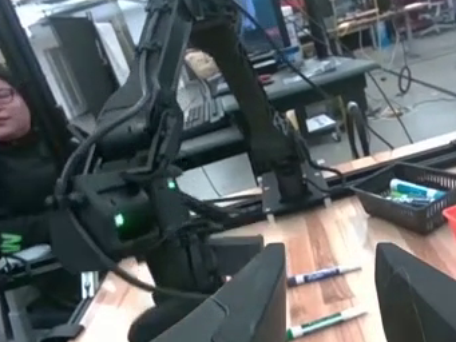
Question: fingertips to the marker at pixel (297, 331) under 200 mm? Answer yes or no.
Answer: no

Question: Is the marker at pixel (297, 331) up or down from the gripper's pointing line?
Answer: down

